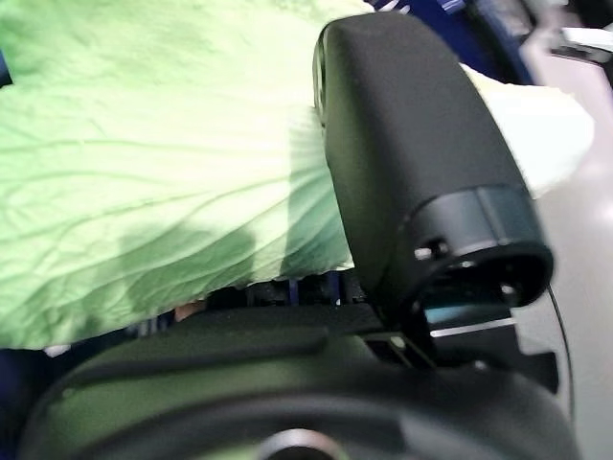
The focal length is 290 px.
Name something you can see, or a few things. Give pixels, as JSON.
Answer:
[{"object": "leaves", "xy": [172, 172]}]

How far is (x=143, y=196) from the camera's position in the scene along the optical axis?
100 millimetres
